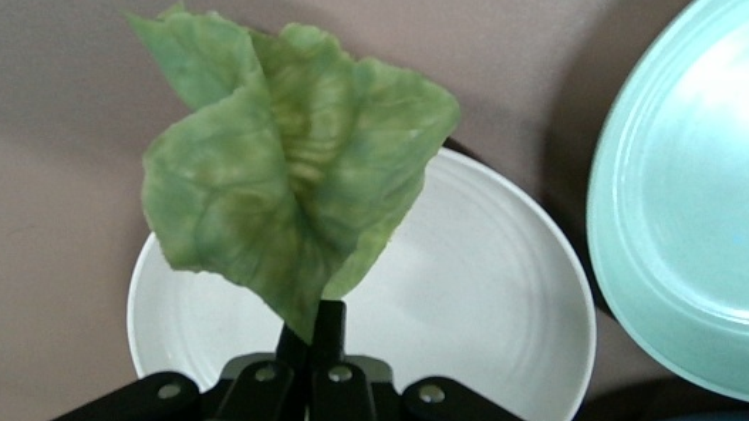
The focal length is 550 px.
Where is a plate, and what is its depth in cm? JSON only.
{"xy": [695, 177], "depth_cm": 21.6}
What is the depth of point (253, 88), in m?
0.14
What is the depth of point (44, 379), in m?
0.29
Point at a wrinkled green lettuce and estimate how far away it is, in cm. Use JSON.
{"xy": [279, 191], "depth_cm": 13.4}
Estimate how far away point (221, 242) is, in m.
0.13
